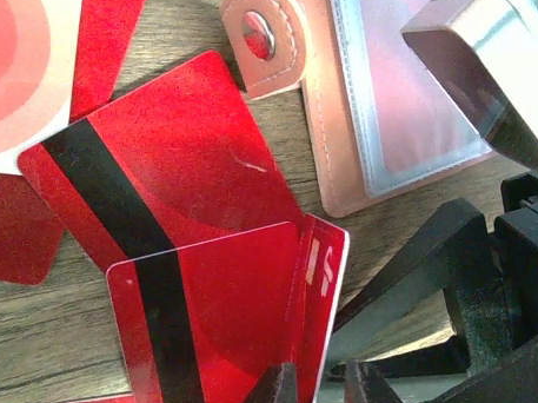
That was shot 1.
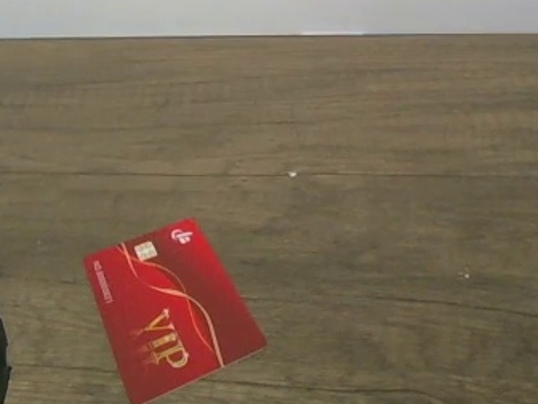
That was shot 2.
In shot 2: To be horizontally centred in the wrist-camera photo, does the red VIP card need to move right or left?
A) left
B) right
B)
